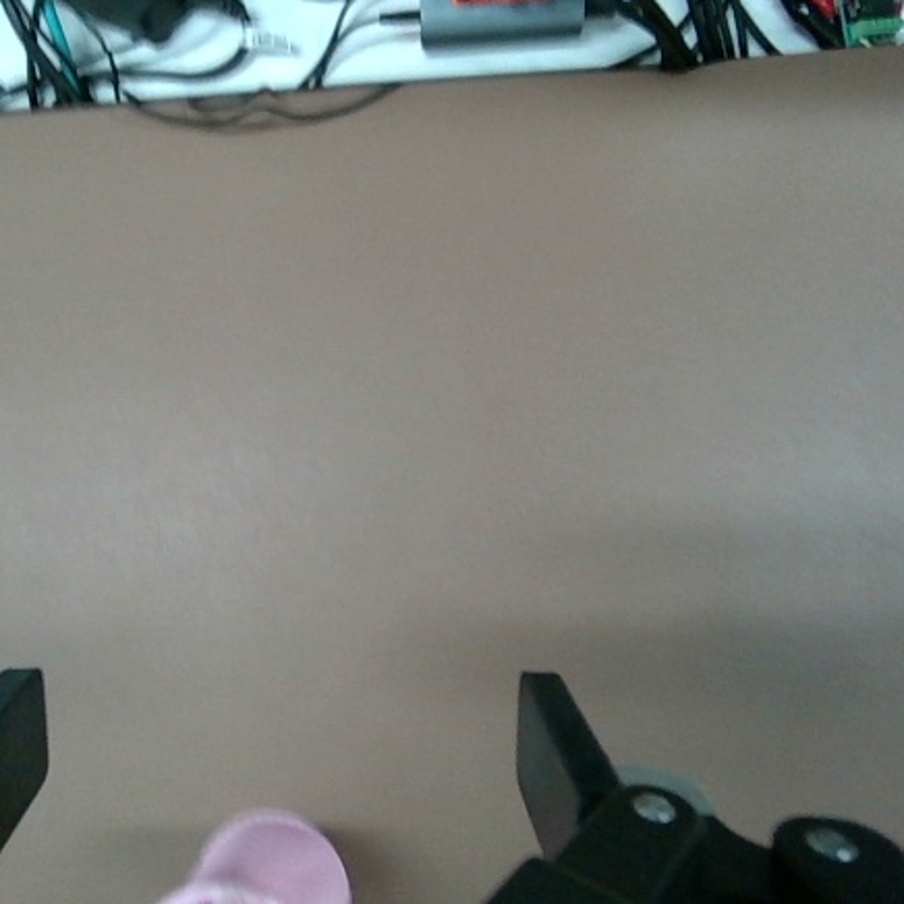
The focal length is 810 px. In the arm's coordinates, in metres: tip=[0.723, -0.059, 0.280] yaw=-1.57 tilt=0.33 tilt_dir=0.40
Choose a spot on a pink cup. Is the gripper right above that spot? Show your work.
Pink cup: at (266, 857)
Spot straight below the gripper: (385, 637)
Gap right in the image ≈ -0.056 m
Gap up in the image ≈ -0.097 m
Image right, in the arm's axes = (cos(yaw), sin(yaw)) = (cos(-1.57), sin(-1.57)) = (0.001, -1.000)
Image up, in the arm's axes = (-sin(yaw), cos(yaw)) = (1.000, 0.001)
Move = gap right * image right + gap up * image up = -0.056 * (0.001, -1.000) + (-0.097) * (1.000, 0.001) = (-0.097, 0.056) m
Target = tip + move = (0.723, -0.059) + (-0.097, 0.056) = (0.626, -0.003) m
Distance to move = sqrt((-0.097)^2 + 0.056^2) = 0.112 m
Lined up (within 0.02 m)? 0.112 >= 0.02, so no
